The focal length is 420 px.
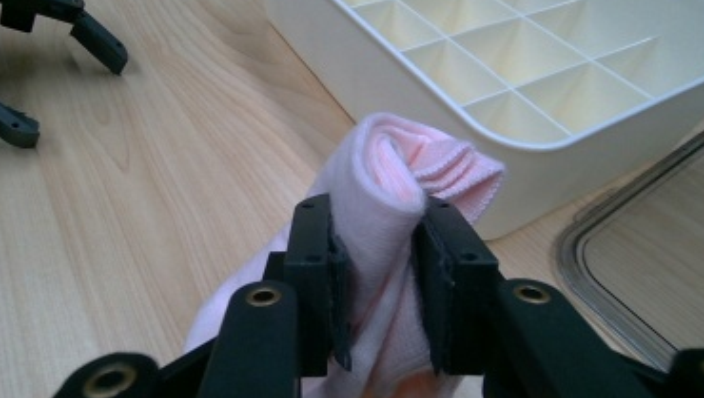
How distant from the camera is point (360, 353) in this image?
0.289 feet

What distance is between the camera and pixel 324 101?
290 mm

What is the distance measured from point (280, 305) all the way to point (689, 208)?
0.895 ft

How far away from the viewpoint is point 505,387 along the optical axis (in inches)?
2.67

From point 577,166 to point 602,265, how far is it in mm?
61

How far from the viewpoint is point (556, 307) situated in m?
0.065

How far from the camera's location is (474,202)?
0.114 meters

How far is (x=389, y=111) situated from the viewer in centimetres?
22.3

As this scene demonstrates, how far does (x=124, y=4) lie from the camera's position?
1.195ft

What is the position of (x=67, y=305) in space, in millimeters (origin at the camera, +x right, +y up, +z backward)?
(-133, -50, -187)

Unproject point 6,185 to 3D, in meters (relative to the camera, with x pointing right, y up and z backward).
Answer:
(-0.199, 0.008, -0.228)

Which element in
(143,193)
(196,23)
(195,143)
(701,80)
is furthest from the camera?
(196,23)

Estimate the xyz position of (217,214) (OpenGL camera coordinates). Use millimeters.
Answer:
(-74, -8, -224)

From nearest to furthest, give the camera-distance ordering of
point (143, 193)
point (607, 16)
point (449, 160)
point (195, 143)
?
point (449, 160)
point (143, 193)
point (195, 143)
point (607, 16)

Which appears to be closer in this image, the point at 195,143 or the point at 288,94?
the point at 195,143

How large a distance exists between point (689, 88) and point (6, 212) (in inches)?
13.52

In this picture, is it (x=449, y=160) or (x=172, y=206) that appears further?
(x=172, y=206)

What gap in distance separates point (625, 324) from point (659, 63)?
179 mm

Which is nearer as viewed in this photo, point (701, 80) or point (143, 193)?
point (701, 80)

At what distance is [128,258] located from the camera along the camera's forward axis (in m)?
0.204

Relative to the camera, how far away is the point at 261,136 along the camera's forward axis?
0.265 metres

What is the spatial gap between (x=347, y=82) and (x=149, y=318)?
17.0 centimetres

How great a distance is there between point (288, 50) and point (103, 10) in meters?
0.178
